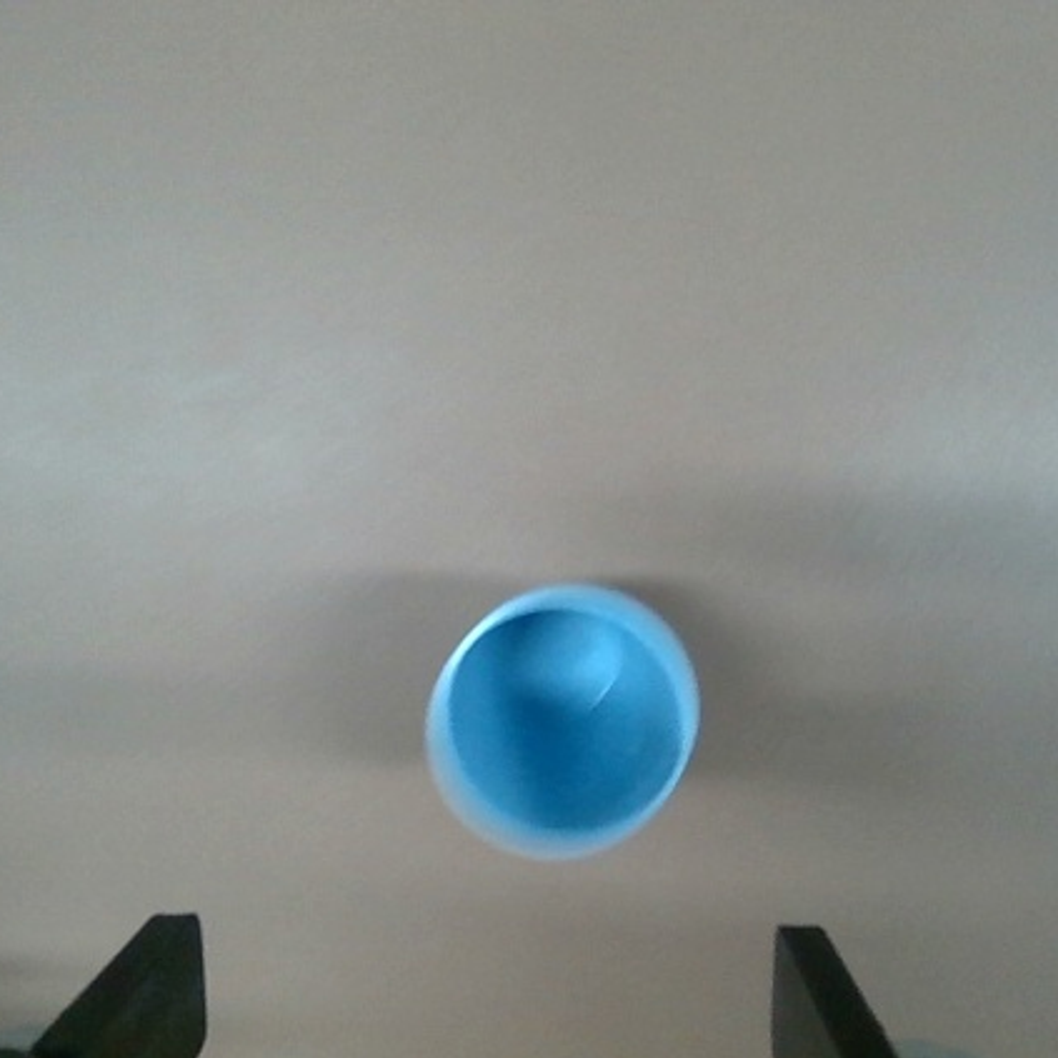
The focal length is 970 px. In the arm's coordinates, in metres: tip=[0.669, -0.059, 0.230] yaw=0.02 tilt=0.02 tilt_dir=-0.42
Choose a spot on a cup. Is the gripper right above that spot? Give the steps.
Cup: pixel (566, 719)
Where the gripper would land: (517, 711)
Gap right in the picture ≈ 0.019 m
Gap up in the picture ≈ -0.004 m
Picture right, in the arm's axes = (cos(yaw), sin(yaw)) = (cos(0.02), sin(0.02)) = (1.000, 0.020)
Picture up, in the arm's axes = (-sin(yaw), cos(yaw)) = (-0.020, 1.000)
Move = gap right * picture right + gap up * picture up = 0.019 * (1.000, 0.020) + (-0.004) * (-0.020, 1.000) = (0.019, -0.004) m
Target = tip + move = (0.669, -0.059) + (0.019, -0.004) = (0.688, -0.063) m
Length of the move = sqrt(0.019^2 + (-0.004)^2) = 0.019 m
Lined up (within 0.02 m)? 0.019 < 0.02, so yes
